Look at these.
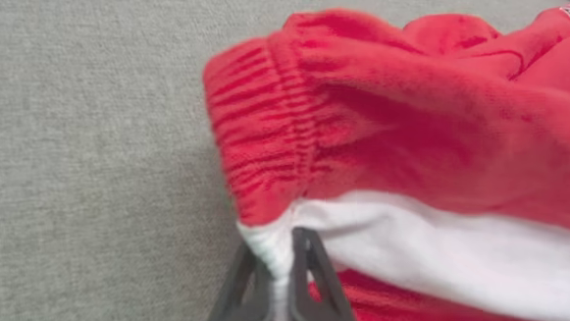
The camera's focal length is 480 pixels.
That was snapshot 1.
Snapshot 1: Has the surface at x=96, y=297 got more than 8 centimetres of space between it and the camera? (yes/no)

Yes

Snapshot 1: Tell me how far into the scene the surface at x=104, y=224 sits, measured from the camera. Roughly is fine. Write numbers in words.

Fourteen centimetres

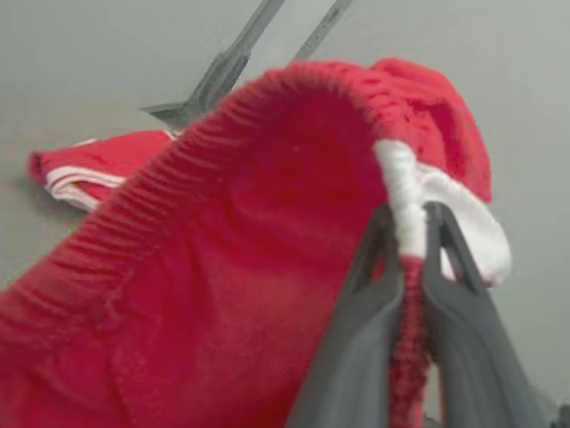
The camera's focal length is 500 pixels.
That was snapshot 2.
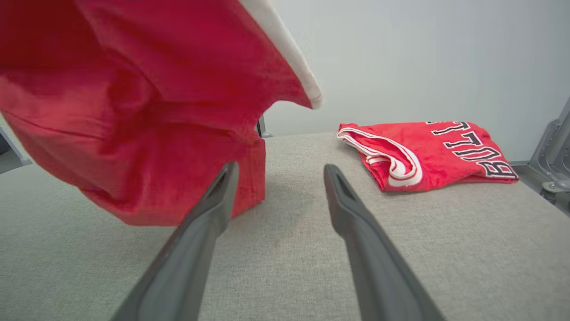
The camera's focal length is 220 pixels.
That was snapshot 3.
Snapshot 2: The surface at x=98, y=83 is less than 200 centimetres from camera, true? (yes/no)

Yes

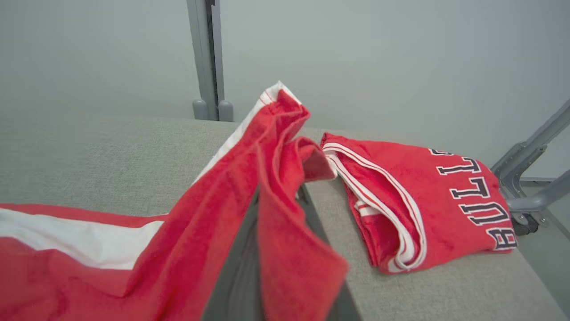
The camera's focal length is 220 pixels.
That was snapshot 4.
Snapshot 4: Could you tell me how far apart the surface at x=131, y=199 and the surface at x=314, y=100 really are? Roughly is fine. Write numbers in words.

Fifty centimetres

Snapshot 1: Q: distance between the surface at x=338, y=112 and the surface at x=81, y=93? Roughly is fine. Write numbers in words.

Eleven centimetres

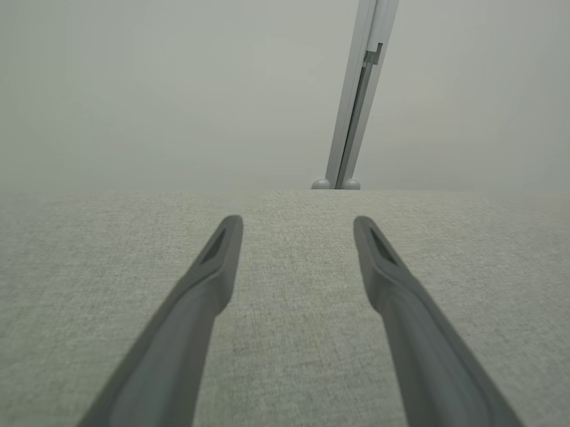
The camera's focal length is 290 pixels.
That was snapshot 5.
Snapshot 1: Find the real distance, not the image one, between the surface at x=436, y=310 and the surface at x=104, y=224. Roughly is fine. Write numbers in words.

Ten centimetres

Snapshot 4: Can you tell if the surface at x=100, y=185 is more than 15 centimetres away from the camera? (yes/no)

Yes

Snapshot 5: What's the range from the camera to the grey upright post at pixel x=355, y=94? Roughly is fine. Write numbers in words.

Fifty-three centimetres

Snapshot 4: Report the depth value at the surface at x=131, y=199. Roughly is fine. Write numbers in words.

Twenty-one centimetres

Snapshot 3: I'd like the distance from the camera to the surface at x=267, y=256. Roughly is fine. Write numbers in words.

Twenty-two centimetres

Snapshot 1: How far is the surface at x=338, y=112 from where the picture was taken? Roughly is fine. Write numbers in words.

Ten centimetres

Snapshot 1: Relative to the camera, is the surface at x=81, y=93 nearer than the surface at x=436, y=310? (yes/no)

No

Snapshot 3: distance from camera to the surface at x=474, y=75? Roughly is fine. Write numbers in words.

Sixty-two centimetres

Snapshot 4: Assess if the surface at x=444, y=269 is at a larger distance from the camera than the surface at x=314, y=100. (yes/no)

No

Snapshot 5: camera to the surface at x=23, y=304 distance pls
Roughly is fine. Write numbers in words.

Fourteen centimetres

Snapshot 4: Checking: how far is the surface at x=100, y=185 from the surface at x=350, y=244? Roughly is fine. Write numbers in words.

Twenty-six centimetres

